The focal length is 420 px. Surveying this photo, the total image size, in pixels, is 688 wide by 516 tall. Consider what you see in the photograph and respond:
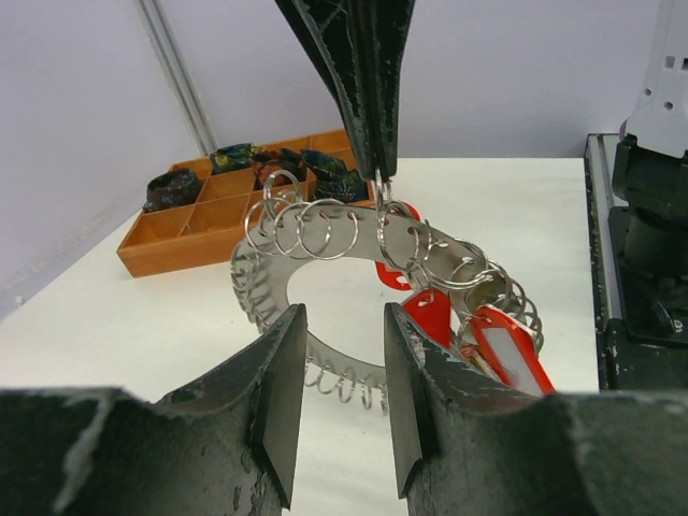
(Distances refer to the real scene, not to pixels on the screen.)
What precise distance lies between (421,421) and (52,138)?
743 millimetres

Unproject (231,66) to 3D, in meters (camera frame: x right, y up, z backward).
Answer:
(-0.221, 0.355, -0.774)

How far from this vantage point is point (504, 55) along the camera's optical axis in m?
0.613

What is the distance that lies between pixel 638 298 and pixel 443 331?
0.318m

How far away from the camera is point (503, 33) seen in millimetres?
596

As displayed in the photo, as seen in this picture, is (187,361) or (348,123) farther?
(187,361)

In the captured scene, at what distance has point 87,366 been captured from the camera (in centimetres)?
45.9

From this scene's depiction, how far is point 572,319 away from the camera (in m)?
0.387

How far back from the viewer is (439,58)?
0.645m

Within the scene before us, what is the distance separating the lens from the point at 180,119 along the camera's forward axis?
0.845 meters

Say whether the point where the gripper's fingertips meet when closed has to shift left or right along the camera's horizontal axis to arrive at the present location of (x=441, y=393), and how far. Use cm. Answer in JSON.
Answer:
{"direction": "right", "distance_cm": 1.8}

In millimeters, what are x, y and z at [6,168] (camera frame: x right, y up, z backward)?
(-472, 122, -569)

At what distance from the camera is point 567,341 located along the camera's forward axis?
370 millimetres

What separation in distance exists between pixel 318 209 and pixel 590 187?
0.512 metres

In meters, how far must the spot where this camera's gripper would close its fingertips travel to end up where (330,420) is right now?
0.236

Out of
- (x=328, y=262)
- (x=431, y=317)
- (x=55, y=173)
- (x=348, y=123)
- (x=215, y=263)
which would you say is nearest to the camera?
(x=348, y=123)

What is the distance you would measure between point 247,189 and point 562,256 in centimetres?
45.4

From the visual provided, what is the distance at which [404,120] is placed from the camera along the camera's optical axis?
0.729 metres

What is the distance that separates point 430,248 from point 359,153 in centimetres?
4.3

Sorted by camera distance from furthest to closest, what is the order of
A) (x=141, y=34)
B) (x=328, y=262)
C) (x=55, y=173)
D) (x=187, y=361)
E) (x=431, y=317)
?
(x=141, y=34) > (x=55, y=173) > (x=328, y=262) > (x=187, y=361) > (x=431, y=317)

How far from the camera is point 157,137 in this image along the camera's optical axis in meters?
0.797

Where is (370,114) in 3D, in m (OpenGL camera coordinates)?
(0.006, 0.043, -0.125)

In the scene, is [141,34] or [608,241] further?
[141,34]

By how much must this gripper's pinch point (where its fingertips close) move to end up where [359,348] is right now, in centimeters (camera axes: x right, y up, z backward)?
(1.1, -6.9, -25.8)

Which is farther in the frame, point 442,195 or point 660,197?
point 442,195

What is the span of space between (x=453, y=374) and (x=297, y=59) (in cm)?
74.6

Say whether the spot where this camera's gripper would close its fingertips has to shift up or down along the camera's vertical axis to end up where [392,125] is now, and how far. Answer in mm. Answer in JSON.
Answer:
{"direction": "up", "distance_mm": 60}
